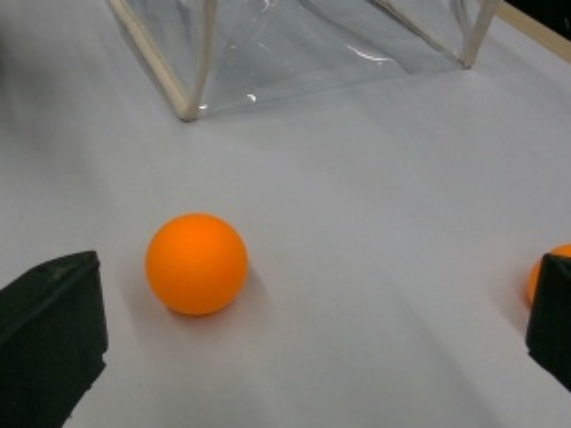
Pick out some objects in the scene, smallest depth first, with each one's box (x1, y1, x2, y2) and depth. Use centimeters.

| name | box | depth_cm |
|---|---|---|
| orange ball | [145, 213, 247, 315] | 15.8 |
| clear plastic box | [111, 0, 501, 121] | 22.8 |

